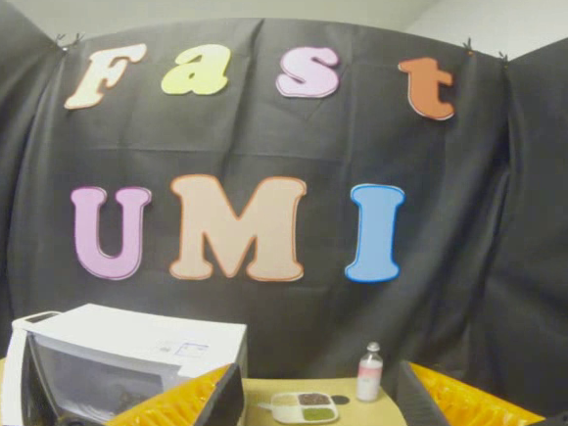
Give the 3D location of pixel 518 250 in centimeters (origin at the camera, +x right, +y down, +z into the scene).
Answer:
(70.6, 11.6, 75.1)

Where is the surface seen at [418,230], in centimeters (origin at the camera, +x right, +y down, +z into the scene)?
(40.1, 5.6, 87.5)

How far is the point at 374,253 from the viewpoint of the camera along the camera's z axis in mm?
852

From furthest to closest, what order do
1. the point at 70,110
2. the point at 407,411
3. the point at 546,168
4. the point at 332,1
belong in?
the point at 332,1 → the point at 70,110 → the point at 546,168 → the point at 407,411

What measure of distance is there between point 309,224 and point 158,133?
53.9 centimetres

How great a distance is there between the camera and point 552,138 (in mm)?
669

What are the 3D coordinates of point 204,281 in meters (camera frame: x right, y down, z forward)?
(-0.221, 0.207, 0.819)

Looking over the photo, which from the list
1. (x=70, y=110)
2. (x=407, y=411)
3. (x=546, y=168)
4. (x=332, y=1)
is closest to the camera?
(x=407, y=411)

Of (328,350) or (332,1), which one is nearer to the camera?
(328,350)

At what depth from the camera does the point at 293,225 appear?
845 mm

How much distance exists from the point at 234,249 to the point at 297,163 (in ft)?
1.04

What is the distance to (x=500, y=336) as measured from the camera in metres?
0.73

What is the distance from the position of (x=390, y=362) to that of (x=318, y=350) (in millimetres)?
243

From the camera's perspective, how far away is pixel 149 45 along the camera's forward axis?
0.89 metres

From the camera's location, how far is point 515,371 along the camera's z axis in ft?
2.06

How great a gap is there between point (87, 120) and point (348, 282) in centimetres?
100.8

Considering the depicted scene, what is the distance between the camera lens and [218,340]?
0.55 metres

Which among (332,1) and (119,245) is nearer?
(119,245)

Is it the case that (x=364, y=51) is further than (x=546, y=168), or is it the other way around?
(x=364, y=51)

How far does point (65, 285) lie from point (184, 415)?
3.181 ft

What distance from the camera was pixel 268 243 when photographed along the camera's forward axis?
0.84 meters

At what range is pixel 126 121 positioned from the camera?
2.787ft

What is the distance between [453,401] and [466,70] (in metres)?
1.24
